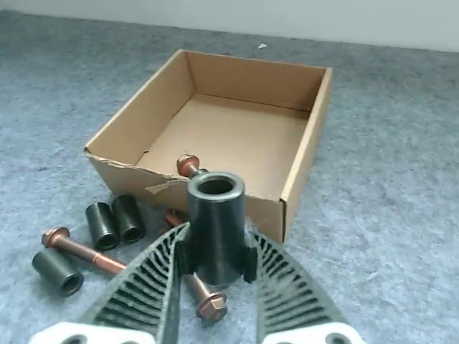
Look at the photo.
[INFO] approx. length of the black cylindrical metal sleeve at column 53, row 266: 4 centimeters
